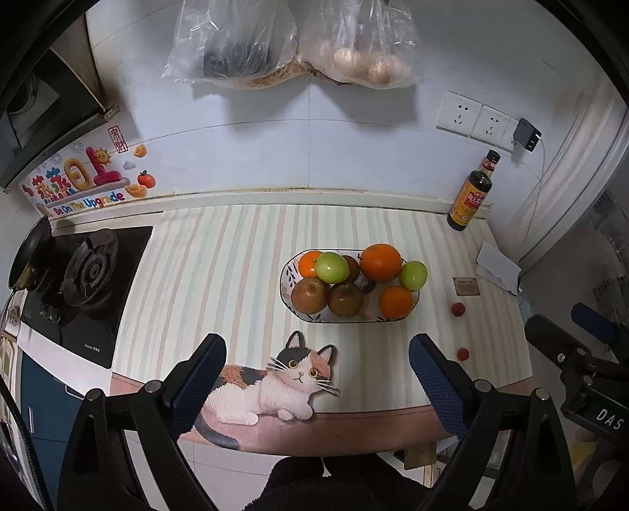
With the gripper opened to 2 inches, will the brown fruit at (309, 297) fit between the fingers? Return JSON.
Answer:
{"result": false}
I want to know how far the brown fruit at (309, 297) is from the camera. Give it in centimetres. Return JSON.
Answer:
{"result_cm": 40}
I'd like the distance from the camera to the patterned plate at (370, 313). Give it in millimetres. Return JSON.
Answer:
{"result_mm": 444}
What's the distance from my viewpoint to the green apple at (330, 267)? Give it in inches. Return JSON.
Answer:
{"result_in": 16}
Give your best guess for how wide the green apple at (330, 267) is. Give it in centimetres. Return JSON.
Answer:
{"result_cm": 6}
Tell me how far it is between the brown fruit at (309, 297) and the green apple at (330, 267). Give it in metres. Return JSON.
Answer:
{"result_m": 0.06}
